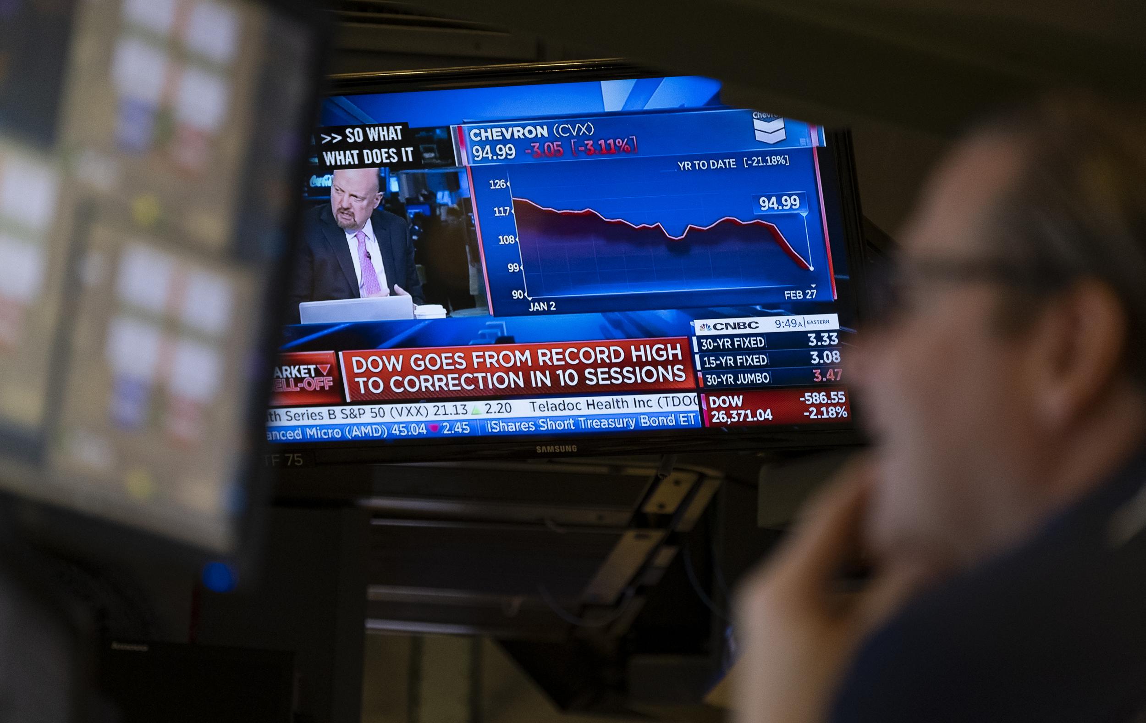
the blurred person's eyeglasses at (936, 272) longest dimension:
0.5ft
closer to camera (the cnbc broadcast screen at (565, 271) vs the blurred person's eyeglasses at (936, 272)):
the blurred person's eyeglasses
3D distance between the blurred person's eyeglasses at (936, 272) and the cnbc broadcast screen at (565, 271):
4.0ft
